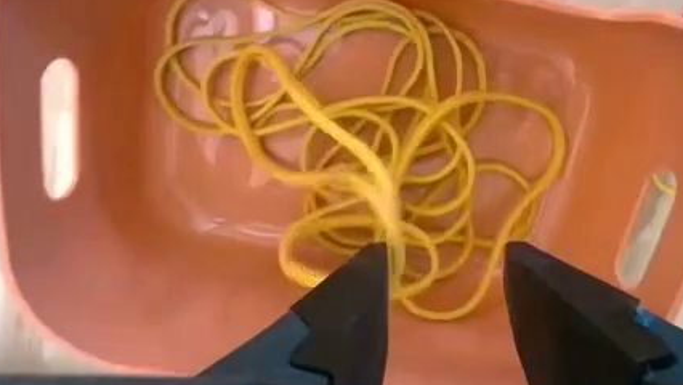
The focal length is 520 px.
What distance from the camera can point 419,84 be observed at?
0.513 ft

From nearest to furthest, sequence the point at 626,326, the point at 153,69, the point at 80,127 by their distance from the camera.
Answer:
the point at 626,326 → the point at 80,127 → the point at 153,69

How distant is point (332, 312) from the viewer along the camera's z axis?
74 mm

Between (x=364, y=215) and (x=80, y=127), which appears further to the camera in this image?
(x=364, y=215)

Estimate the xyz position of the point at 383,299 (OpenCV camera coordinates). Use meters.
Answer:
(0.008, 0.019, 0.095)

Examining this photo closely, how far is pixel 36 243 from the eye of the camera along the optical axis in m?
0.128

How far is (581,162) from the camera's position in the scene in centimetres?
15.8

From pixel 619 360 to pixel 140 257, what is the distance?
0.138 m

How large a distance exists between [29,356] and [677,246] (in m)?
0.217

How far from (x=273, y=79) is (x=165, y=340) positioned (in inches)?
3.12

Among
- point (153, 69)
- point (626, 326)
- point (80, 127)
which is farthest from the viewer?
point (153, 69)

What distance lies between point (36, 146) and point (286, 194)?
0.232 ft

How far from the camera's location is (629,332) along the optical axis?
0.210 feet

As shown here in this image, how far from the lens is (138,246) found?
0.163 metres

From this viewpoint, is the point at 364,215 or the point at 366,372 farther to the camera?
the point at 364,215

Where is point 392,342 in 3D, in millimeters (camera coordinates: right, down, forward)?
(15, 43, 150)

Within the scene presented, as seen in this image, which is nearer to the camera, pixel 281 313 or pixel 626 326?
pixel 626 326

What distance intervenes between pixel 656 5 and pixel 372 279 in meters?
0.133

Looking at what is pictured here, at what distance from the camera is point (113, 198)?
15.8 centimetres

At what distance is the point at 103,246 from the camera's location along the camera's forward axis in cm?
15.2

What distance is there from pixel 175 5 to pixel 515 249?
0.382 feet

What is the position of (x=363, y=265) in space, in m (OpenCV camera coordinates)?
(0.004, 0.013, 0.092)

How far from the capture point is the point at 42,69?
118 millimetres
